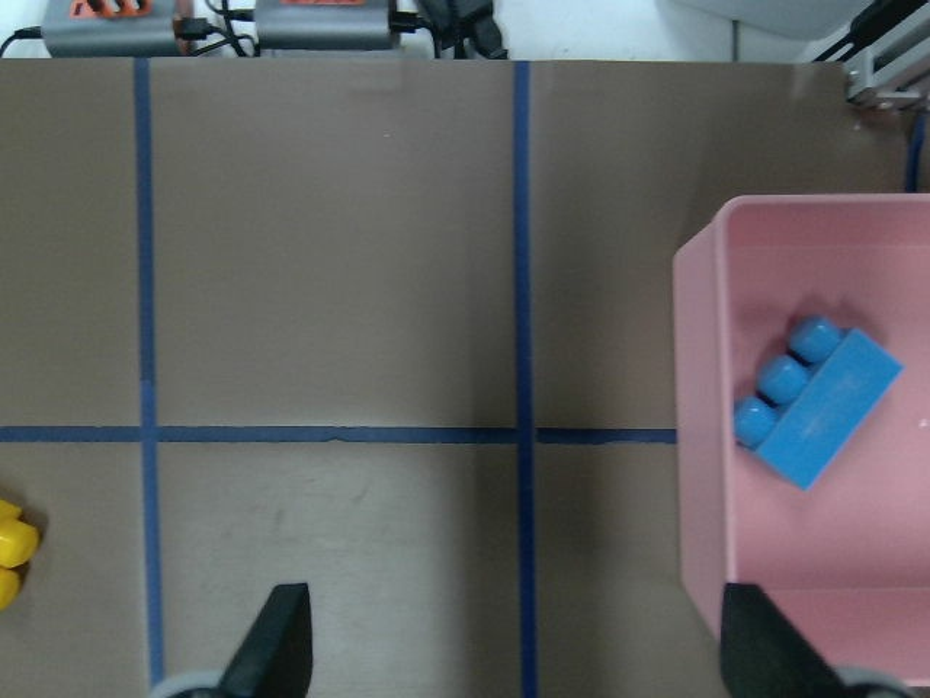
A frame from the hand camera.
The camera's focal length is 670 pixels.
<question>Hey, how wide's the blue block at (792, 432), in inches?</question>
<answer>2.5 in.</answer>
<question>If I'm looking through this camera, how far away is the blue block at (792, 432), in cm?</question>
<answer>41.3 cm.</answer>
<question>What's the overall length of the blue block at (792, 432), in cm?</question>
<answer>9.6 cm.</answer>
